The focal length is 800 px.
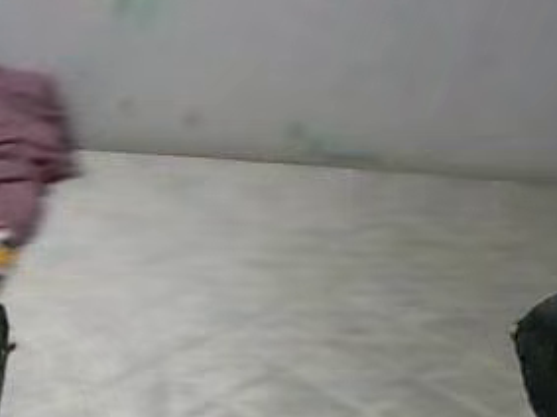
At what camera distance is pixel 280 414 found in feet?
2.509

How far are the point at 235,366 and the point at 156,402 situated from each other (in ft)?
0.342

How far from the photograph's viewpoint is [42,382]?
30.21 inches

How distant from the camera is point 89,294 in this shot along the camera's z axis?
936 mm

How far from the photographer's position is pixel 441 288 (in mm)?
1049

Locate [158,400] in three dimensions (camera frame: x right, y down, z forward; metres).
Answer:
(-0.117, 0.187, 0.762)

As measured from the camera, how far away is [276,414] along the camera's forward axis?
30.08 inches

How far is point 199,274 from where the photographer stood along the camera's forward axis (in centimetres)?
101.4

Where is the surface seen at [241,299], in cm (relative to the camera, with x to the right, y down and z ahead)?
(-4.6, 11.1, 96.5)

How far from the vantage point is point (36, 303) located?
2.966 feet

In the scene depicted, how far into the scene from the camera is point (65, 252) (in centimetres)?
102.8

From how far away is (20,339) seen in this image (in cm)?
83.2

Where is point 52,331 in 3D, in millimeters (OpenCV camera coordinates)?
(-249, 135, 855)
